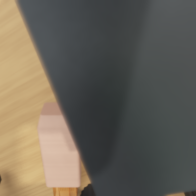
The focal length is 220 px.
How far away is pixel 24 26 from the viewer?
7.8 cm

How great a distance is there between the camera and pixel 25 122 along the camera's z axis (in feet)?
0.326

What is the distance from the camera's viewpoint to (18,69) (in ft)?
0.283

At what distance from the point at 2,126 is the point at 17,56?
0.036 m

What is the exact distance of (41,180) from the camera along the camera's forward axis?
11.8cm

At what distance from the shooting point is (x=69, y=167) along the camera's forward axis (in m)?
0.097

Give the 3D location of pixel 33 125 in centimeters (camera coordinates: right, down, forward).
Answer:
(-3.0, 1.3, 10.0)

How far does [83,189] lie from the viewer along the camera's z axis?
0.403 ft

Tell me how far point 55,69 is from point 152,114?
18 mm

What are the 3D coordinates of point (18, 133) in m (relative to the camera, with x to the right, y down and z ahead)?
(-0.038, 0.017, 0.102)

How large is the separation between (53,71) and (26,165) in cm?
9.4

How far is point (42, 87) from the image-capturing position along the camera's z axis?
0.298ft

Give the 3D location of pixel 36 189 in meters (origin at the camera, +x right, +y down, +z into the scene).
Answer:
(-0.035, 0.051, 0.122)

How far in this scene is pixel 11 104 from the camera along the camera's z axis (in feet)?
0.310

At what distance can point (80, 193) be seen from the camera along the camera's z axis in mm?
125
